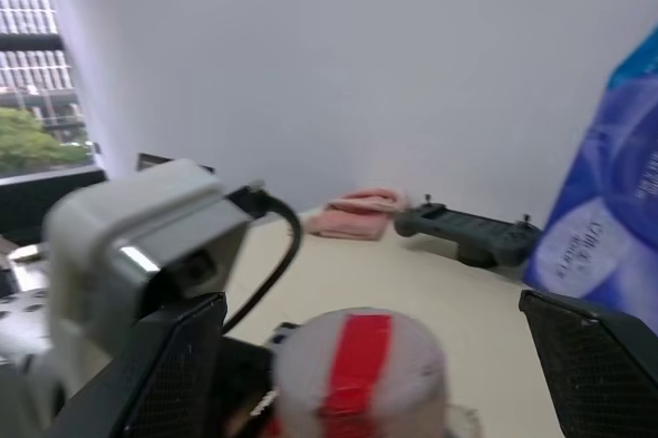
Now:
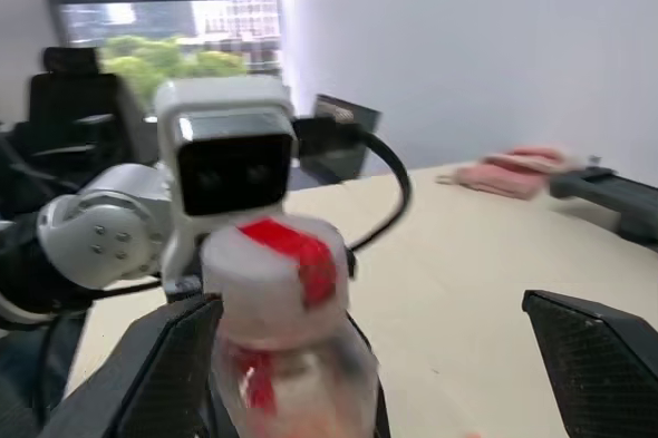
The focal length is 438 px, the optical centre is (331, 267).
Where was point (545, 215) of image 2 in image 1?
[396, 253]
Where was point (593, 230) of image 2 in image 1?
[440, 260]
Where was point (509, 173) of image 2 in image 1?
[353, 216]
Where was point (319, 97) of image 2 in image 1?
[141, 156]
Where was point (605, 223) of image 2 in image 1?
[447, 253]
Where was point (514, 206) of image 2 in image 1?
[367, 248]
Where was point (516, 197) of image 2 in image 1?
[366, 239]
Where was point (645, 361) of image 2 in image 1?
on the gripper
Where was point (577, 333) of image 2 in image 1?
on the gripper
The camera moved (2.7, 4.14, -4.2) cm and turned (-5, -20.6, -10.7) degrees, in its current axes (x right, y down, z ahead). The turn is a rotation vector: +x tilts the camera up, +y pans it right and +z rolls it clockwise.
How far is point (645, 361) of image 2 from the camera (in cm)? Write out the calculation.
In image 1: it moves with the camera, so can't triangulate
Depth by eye ~ 6.7 cm
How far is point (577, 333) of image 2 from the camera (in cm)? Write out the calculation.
In image 1: it moves with the camera, so can't triangulate
Depth by eye ~ 8.3 cm
